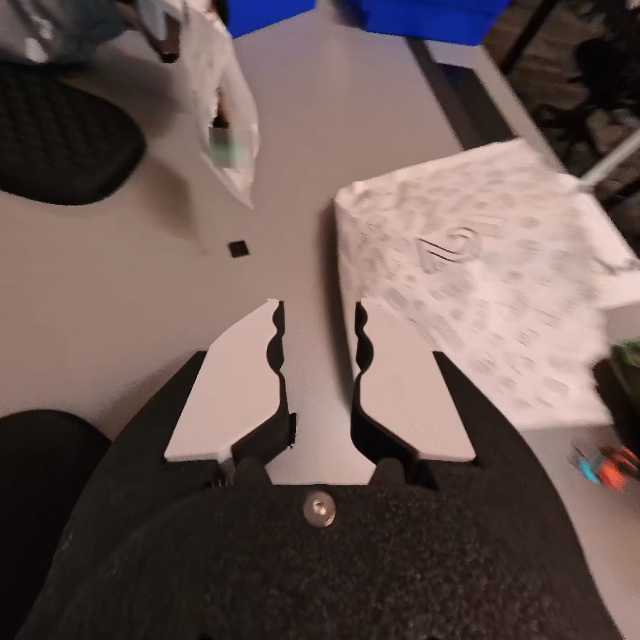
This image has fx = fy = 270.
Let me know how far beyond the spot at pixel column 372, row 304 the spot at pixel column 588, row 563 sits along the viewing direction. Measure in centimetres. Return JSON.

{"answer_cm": 10.7}

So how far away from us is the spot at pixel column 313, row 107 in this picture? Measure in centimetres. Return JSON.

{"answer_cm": 36.4}

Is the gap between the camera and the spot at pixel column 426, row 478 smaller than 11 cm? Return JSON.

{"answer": true}

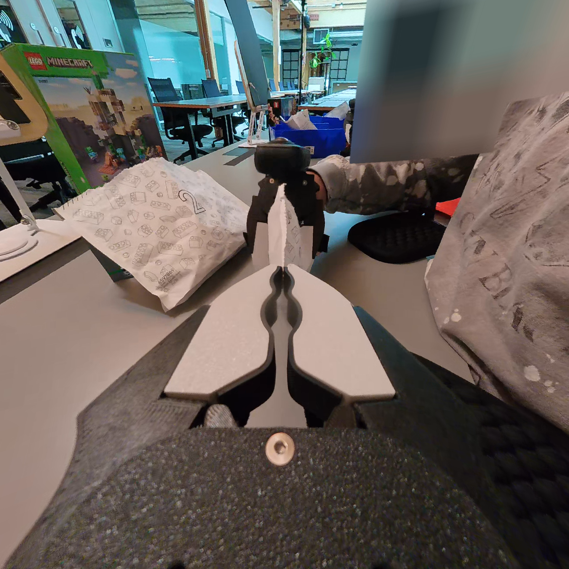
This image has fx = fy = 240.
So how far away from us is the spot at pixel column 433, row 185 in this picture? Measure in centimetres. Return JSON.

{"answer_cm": 42.3}

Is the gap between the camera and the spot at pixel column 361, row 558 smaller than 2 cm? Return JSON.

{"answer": false}

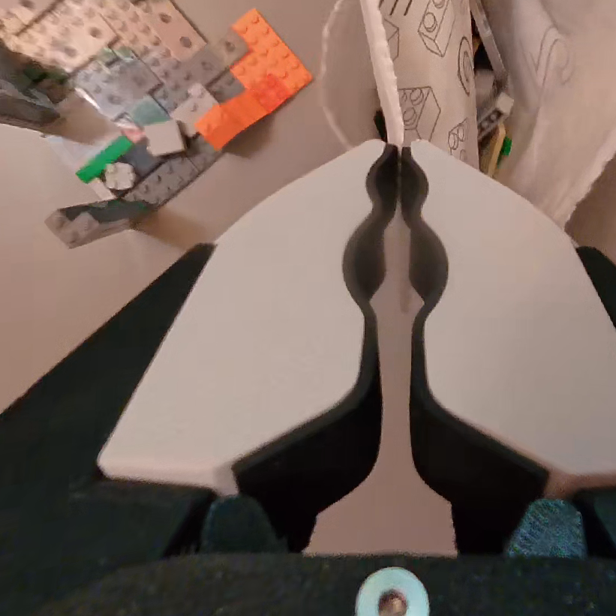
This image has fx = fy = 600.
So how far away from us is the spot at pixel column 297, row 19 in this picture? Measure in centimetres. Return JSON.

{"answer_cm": 31.8}

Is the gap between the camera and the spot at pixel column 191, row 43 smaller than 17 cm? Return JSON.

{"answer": false}

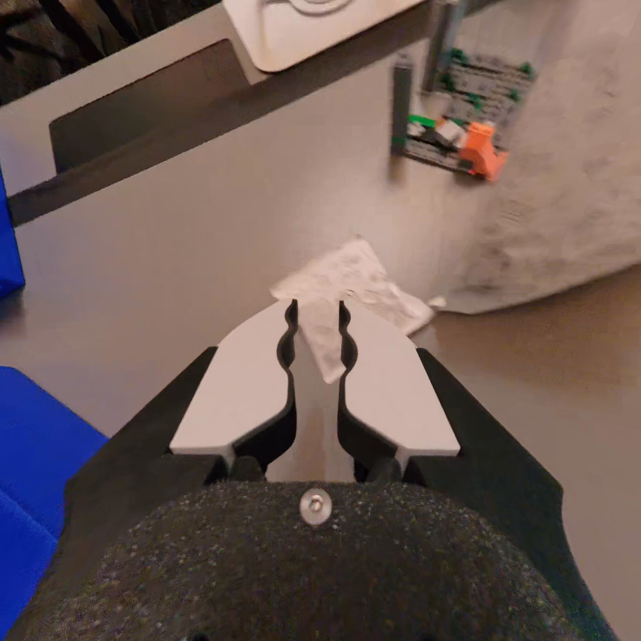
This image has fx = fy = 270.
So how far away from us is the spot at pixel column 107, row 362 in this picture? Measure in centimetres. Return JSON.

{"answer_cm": 26.1}

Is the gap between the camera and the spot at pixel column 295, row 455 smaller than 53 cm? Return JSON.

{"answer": true}

